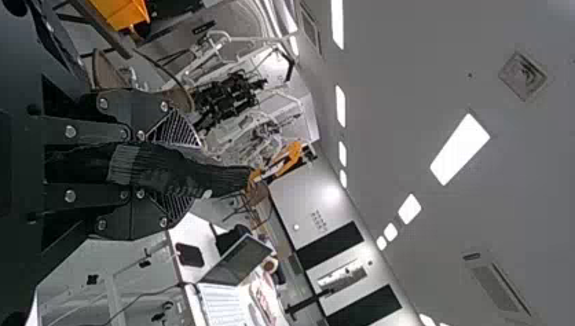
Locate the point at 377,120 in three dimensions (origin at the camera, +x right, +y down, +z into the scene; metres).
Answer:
(1.401, -0.663, 4.617)

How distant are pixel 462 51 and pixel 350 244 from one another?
7.450 m

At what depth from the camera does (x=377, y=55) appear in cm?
362.9

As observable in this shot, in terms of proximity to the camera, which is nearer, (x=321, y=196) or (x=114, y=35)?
(x=114, y=35)

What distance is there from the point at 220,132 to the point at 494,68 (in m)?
4.056

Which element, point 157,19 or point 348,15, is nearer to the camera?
point 348,15

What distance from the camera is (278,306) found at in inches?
69.01

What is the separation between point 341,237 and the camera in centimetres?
894.2

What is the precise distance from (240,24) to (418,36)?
352.8cm

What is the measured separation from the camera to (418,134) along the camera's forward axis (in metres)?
3.561

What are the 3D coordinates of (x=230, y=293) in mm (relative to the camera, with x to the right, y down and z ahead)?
(-231, 530, 1210)

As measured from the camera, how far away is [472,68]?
7.347 feet

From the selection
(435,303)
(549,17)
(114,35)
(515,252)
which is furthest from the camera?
(435,303)

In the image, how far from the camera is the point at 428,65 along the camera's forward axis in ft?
9.039

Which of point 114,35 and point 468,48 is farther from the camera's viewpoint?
point 468,48

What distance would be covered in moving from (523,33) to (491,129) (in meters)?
0.835

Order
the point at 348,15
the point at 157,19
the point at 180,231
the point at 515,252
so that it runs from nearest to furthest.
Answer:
1. the point at 180,231
2. the point at 515,252
3. the point at 348,15
4. the point at 157,19

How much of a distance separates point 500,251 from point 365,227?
239.69 inches

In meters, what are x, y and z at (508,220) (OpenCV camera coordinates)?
(2.022, 0.531, 2.675)

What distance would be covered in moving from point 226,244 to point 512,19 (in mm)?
2081

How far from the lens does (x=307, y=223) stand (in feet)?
29.247

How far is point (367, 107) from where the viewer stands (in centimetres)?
475.2

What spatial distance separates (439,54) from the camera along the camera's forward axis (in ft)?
8.281
